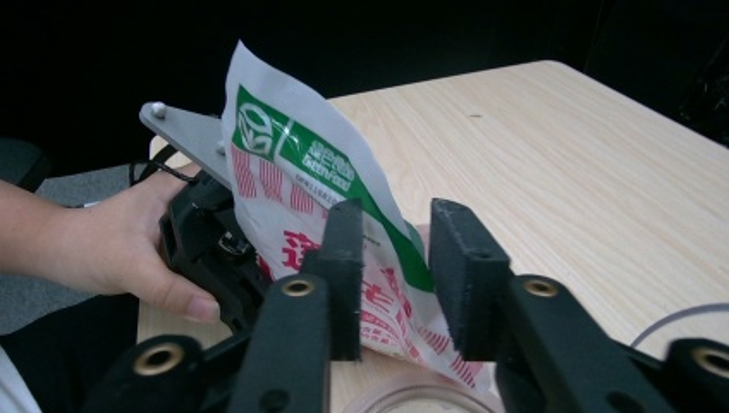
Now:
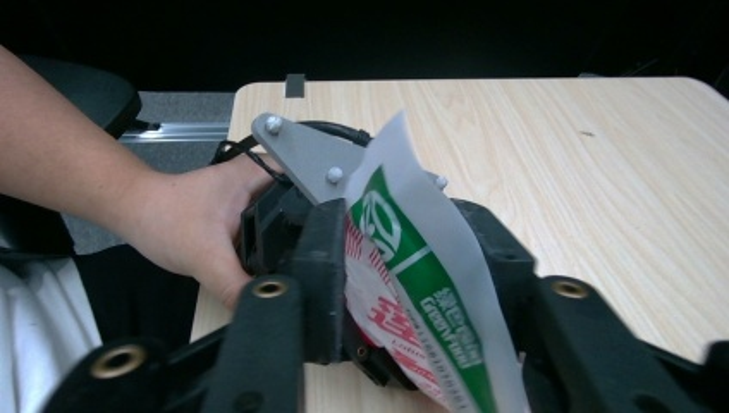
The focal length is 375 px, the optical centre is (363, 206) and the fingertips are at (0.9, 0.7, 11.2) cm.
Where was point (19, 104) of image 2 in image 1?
out of view
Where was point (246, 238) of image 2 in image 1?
[167, 239]
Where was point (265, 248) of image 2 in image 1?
[183, 240]
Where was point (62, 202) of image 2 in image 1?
out of view
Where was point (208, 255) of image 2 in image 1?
[132, 262]
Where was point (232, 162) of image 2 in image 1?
[146, 181]
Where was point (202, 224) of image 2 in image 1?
[122, 237]
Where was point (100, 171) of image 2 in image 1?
[11, 215]
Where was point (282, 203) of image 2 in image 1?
[192, 196]
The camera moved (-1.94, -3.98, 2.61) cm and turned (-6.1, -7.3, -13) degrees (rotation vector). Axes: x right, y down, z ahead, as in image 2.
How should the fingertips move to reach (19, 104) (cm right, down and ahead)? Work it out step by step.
Match in image 1: out of view, so can't triangulate
Depth ≈ 19.9 cm
Right of the camera ≈ -18.4 cm
Down from the camera ≈ -5.5 cm
From the fingertips = (right, down, depth) - fingertips = (-18.4, -5.5, 19.9) - (0.9, 0.7, 11.2) = (-19.3, -6.2, 8.7) cm
Is that point where the fingertips would close? no
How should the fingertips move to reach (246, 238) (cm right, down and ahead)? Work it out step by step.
Match in image 1: (167, 239)
Lens distortion: small
Corrected for the turn = (167, 239) rotated by (6.1, 7.3, 13) degrees = (226, 161)
Parallax in y = 161 - 238 = -77 px
Pixels from centre = 161 - 206 = -45 px
Depth = (focal length × move down - pixels from centre × move ahead) / parallax = (375 × (-3.98) - (-45) × 2.61) / (-77) = (-1492.5 - (-117.45)) / (-77) = -1375.05 / (-77) = 17.9 cm
Right of the camera = (x - centre x) × depth / focal length = (246 - 363) × 17.9 / 375 = -5.6 cm
Down from the camera = (y - centre y) × depth / focal length = (238 - 206) × 17.9 / 375 = 1.5 cm
From the fingertips = (right, down, depth) - fingertips = (-5.6, 1.5, 17.9) - (0.9, 0.7, 11.2) = (-6.5, 0.8, 6.7) cm
Is that point where the fingertips would close? no
